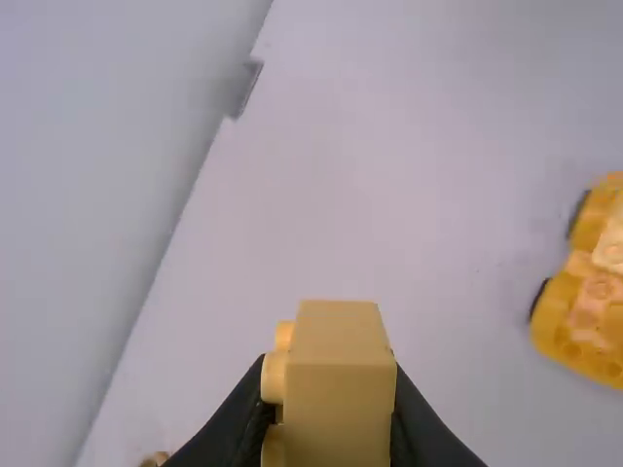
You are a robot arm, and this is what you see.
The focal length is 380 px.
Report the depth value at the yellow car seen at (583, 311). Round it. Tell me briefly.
Looks like 0.17 m.

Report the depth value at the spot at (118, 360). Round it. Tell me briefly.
Looks like 0.50 m.

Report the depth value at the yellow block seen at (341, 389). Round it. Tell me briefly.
Looks like 0.06 m.

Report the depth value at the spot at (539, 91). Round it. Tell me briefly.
Looks like 0.22 m.

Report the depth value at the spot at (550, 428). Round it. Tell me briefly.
Looks like 0.19 m.

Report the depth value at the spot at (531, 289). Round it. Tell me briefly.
Looks like 0.21 m.

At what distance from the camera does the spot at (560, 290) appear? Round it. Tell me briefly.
0.17 m.

